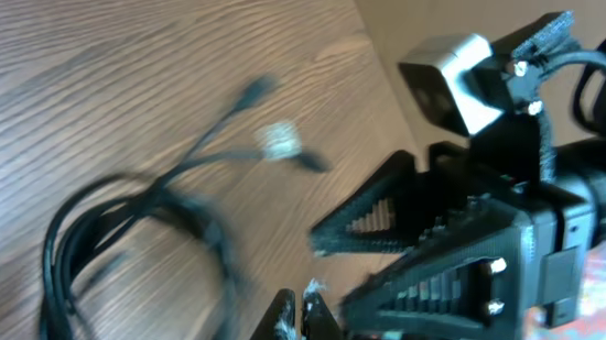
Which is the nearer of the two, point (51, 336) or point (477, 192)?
point (477, 192)

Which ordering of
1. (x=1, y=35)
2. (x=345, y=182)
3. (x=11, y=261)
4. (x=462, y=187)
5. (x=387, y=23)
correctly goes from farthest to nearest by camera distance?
(x=387, y=23) → (x=345, y=182) → (x=1, y=35) → (x=11, y=261) → (x=462, y=187)

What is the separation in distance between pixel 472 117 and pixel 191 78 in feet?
1.16

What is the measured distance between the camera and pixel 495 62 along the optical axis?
14.8 centimetres

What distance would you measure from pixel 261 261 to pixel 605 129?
36.8cm

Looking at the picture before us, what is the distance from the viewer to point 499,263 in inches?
5.75

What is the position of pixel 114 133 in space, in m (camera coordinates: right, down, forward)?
(-0.184, -0.035, 0.348)

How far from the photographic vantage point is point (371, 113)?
757mm

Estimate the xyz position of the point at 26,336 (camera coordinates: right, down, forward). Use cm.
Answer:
(-21.0, 12.7, 26.6)

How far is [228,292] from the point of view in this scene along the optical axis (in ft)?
1.34

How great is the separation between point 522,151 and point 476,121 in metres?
0.03

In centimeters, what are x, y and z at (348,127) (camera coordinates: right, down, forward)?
(8.6, -8.0, 67.8)

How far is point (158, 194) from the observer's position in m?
0.37

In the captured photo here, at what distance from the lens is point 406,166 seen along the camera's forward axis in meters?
0.21

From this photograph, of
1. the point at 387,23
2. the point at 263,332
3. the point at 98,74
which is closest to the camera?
the point at 263,332

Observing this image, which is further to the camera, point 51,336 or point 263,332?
point 51,336

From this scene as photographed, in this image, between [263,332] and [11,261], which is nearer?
[263,332]

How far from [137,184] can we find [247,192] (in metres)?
0.14

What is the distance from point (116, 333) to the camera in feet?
1.02

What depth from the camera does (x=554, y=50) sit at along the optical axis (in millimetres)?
152

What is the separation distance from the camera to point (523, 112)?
0.16 m

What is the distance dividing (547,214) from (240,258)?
34.8cm

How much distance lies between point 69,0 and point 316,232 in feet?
1.09
